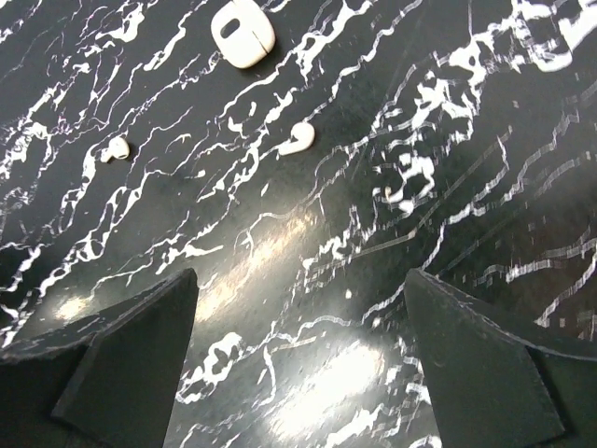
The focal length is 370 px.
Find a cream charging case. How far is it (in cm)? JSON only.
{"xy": [243, 33], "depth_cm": 28.2}
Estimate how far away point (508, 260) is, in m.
0.233
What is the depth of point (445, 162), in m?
0.251
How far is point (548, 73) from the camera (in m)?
0.240
